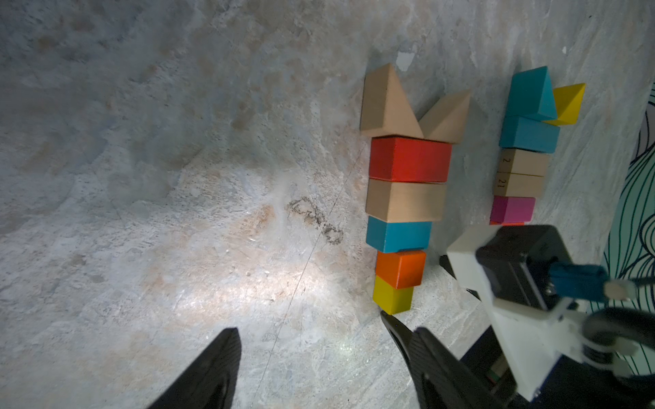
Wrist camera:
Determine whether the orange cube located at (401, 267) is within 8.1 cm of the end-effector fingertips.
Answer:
no
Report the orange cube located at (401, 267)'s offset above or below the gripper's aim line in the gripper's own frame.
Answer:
down: 3.8 cm
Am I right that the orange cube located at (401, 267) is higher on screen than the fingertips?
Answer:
yes
